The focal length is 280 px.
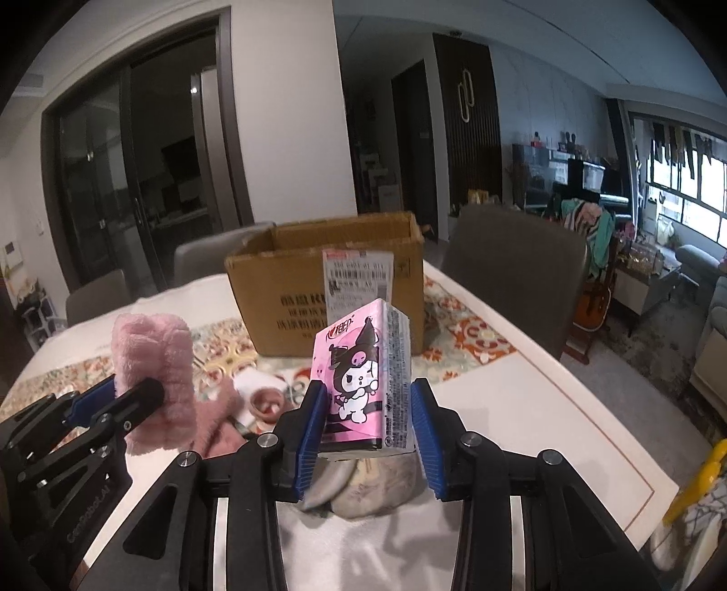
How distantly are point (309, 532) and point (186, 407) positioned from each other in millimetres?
141

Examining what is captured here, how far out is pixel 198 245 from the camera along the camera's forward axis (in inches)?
28.45

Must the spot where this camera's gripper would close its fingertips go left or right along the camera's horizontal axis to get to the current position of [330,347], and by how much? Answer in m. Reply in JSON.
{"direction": "left", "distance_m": 0.020}

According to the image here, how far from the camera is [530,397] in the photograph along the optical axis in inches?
10.36

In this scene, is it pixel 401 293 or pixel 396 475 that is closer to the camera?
pixel 396 475

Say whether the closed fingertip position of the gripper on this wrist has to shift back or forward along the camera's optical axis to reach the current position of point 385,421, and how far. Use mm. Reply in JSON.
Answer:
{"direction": "back", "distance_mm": 30}

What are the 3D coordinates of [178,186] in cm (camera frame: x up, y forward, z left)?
(166.3, 278.7, 247.4)

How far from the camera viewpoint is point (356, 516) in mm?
179

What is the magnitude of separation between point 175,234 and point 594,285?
407.3 cm

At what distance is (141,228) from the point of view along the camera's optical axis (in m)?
1.25

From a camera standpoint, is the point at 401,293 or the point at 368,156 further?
the point at 368,156

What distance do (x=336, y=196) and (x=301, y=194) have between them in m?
0.19

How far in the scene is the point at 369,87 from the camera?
304.0cm

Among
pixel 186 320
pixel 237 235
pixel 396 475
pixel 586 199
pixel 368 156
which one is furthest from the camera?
pixel 368 156

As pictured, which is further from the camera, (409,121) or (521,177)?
(409,121)

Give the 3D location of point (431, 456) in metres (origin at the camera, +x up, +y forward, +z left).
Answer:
(-0.042, 0.073, -0.019)

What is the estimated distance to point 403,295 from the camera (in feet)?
0.99

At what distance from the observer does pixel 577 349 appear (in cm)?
121.8

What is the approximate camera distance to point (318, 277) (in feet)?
0.97

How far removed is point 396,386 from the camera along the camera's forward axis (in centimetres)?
11.2

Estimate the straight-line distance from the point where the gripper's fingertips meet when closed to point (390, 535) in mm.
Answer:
141

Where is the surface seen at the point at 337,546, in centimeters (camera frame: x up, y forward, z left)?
(-18.0, 16.1, 2.3)

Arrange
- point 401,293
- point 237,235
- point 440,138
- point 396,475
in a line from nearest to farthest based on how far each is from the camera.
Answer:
1. point 396,475
2. point 401,293
3. point 237,235
4. point 440,138

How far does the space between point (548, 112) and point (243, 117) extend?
325.5 centimetres

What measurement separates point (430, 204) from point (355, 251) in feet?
9.72

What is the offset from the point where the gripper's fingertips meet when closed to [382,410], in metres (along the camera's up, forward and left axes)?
(0.000, -0.028, -0.005)

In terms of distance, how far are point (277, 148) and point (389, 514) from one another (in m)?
1.56
